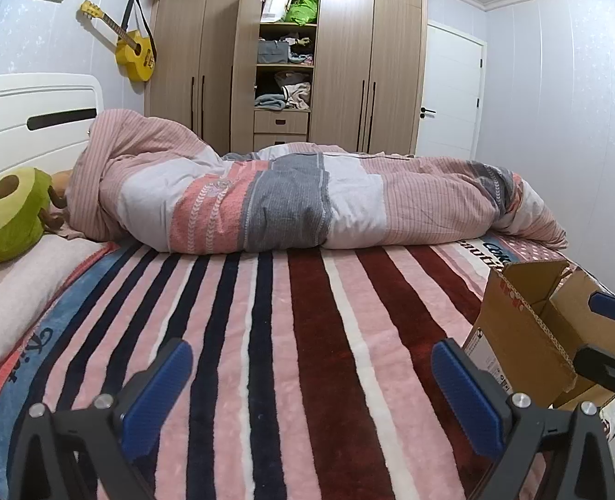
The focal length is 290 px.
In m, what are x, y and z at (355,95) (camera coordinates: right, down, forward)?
(0.351, -1.159, 1.885)

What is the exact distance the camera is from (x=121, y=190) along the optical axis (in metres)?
0.54

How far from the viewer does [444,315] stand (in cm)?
43.7

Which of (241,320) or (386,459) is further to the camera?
(241,320)

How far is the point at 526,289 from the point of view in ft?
0.90

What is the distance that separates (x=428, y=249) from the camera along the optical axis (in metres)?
0.68

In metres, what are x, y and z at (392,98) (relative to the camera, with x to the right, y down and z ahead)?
(0.655, -1.182, 1.904)

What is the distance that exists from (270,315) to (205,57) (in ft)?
6.75

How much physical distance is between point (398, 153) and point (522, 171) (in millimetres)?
1206

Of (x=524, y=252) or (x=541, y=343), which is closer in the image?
(x=541, y=343)

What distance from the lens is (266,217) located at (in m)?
0.59

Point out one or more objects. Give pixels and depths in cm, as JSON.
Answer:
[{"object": "wardrobe", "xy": [304, 50], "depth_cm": 177.4}]

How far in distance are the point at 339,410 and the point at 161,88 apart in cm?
230.5

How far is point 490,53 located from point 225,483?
11.807ft

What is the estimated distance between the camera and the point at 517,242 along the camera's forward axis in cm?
76.5

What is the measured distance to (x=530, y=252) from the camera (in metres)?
0.70

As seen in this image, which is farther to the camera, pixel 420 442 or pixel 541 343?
pixel 420 442

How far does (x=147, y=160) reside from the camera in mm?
668
